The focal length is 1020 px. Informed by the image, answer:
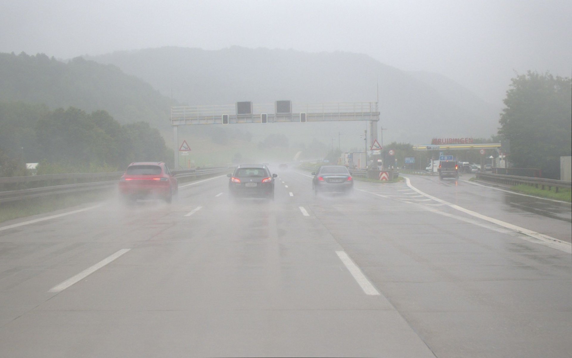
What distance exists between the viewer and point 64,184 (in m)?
38.9

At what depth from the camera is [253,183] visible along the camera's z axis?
38166 mm

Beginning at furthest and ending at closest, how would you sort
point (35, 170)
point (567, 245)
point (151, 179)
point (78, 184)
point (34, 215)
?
point (78, 184) > point (151, 179) > point (35, 170) > point (34, 215) > point (567, 245)

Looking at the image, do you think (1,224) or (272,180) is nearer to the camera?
(1,224)

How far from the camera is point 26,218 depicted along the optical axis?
94.7 ft

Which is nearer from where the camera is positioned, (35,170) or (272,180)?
(35,170)

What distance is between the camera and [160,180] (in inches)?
1425

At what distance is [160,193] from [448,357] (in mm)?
28442

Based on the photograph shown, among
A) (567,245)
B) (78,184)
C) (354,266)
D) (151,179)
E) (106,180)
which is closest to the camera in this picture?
(354,266)

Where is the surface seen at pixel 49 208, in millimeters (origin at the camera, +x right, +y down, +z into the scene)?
(-7551, 1061, 32837)

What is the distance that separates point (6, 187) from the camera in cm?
3158

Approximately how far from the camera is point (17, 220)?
2782 cm

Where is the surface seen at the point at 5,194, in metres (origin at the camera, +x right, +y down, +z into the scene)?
(-8.50, 0.58, 31.18)

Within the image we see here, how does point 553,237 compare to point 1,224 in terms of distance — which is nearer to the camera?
point 553,237

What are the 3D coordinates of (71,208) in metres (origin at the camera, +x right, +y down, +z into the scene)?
(-7.32, 1.12, 35.06)

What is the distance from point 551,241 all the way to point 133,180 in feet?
61.8

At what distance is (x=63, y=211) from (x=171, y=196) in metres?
4.23

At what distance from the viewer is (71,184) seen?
128 ft

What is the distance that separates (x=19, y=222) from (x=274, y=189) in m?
12.3

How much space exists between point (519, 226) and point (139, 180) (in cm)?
1551

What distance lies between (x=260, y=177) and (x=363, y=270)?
23.2 metres

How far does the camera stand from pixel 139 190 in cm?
3616

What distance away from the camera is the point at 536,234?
22.7m
